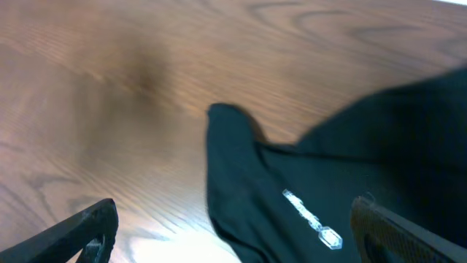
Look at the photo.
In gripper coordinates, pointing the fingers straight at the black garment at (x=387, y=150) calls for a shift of 9 inches to the right and 4 inches down.
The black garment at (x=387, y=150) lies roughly 13 inches from the fingertips.
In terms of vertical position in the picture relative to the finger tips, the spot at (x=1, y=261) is further down.
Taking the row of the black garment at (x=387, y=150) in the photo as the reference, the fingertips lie below it.
